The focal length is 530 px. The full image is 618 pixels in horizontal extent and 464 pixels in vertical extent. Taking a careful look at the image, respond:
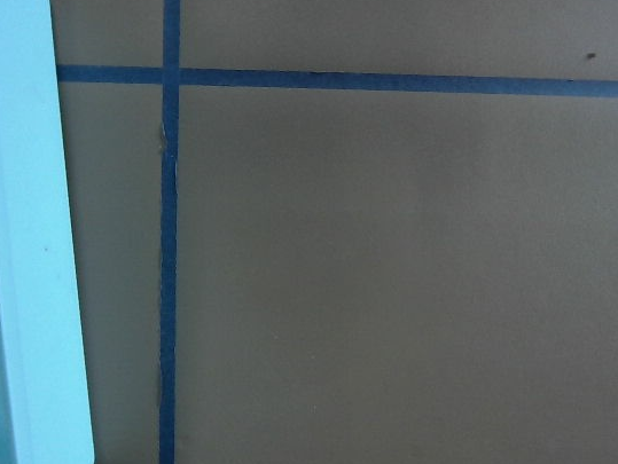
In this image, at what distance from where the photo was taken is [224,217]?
1.088 feet

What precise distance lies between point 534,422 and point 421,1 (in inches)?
10.97

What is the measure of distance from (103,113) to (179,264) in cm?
10.3

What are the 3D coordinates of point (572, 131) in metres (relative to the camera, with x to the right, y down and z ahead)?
(0.167, -0.064, 0.337)

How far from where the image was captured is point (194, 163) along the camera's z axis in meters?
0.33

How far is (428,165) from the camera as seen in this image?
0.34 metres

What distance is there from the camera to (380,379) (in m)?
0.34

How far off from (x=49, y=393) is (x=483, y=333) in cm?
25.6

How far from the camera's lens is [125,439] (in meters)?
0.34

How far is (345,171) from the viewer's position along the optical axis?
0.33 metres

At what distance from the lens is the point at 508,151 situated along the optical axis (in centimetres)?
33.6

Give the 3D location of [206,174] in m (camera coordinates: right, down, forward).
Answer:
(-0.063, -0.036, 0.330)

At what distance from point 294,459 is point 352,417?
0.05 m

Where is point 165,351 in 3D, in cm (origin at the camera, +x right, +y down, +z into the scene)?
(-9.1, 7.6, 33.4)

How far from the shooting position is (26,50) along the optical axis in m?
0.28

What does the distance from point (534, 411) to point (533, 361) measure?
3.4 centimetres

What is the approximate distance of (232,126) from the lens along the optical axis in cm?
33.0

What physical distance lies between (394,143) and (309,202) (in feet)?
0.21
